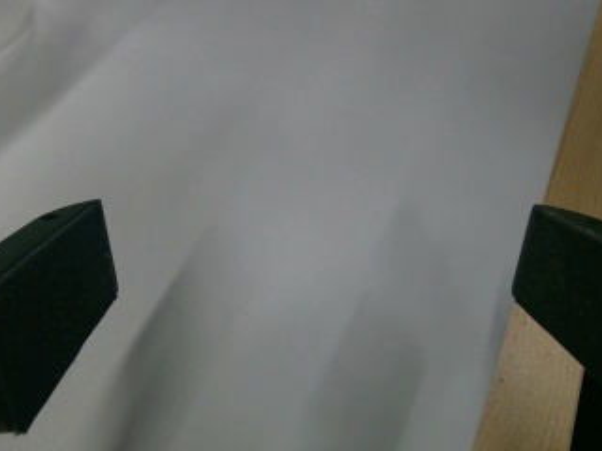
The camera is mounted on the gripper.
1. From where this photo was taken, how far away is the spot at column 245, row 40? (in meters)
Approx. 0.172 m.
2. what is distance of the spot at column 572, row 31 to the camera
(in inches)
Approx. 7.7 in.
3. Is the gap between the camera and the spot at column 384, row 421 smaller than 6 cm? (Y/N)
N.
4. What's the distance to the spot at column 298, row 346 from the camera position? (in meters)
Approx. 0.116 m.
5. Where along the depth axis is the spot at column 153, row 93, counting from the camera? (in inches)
Approx. 6.1 in.
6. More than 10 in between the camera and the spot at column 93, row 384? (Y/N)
N.
